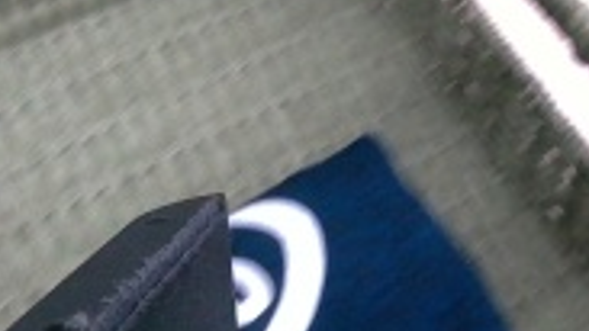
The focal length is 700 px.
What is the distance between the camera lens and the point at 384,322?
202 mm

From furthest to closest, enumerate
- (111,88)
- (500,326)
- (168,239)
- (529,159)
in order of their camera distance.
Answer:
(111,88) → (529,159) → (500,326) → (168,239)

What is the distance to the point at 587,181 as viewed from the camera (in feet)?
0.719

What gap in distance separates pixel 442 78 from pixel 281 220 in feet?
0.367

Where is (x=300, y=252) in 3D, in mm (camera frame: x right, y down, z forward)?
(3, 26, 214)

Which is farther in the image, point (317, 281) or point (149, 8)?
point (149, 8)

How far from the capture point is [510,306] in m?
0.253

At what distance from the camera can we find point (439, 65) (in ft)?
0.952

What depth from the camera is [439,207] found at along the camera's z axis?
0.899ft

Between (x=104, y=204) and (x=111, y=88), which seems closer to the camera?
(x=104, y=204)

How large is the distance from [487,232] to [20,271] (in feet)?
0.575

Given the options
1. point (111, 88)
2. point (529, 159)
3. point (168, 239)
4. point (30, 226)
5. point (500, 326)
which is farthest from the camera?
point (111, 88)

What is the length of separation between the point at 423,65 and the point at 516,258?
0.312ft

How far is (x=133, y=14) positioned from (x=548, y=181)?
19.7 cm

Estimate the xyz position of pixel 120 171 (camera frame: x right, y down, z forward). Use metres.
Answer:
(-0.066, 0.003, 0.298)

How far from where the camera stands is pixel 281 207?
223mm

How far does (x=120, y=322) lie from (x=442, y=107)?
237mm

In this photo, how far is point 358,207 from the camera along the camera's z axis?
0.732 ft

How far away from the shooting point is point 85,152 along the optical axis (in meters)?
0.304

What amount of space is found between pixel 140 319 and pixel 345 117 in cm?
22.8

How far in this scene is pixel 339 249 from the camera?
0.214 m

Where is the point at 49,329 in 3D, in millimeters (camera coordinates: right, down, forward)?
(-22, 15, 71)

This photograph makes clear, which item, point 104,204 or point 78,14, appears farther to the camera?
point 78,14
